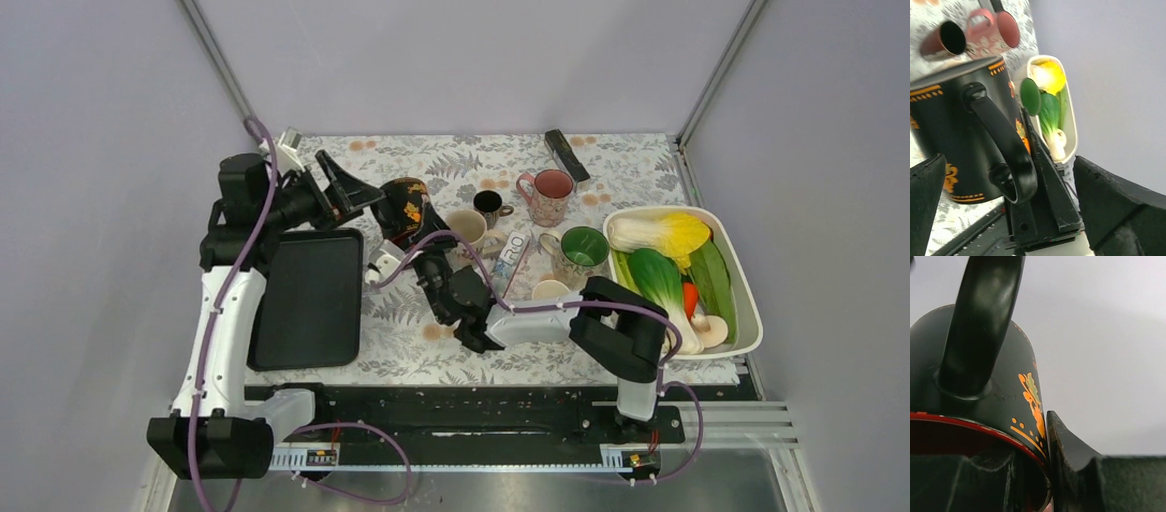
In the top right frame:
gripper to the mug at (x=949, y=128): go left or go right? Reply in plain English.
To reach the mug at (x=949, y=128), the hand has to go left.

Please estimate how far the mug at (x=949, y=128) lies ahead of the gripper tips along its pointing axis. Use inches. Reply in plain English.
The mug at (x=949, y=128) lies ahead of the gripper tips, along the gripper axis, by 1.3 in.

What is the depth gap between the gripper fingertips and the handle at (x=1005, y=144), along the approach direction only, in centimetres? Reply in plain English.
For the fingertips to be even with the handle at (x=1005, y=144), the arm must advance 0.6 cm.

